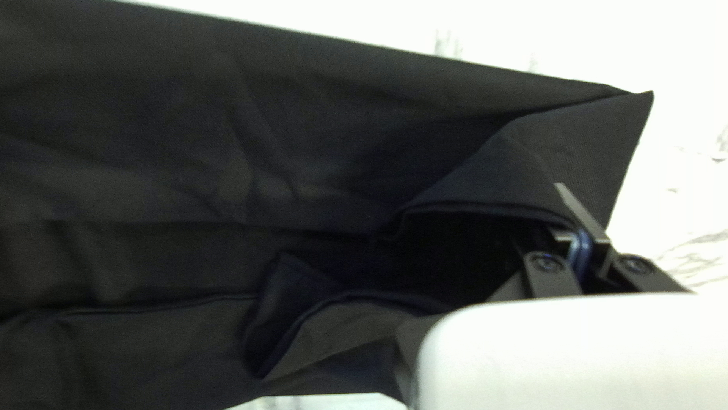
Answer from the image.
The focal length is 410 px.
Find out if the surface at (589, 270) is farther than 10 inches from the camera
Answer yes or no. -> No.
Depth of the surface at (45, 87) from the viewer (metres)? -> 0.156 metres.
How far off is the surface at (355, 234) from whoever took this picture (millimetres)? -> 230 millimetres.
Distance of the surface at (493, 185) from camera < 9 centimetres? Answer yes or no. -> No.
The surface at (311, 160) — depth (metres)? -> 0.199 metres.
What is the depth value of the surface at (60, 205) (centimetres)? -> 18.7 centimetres.
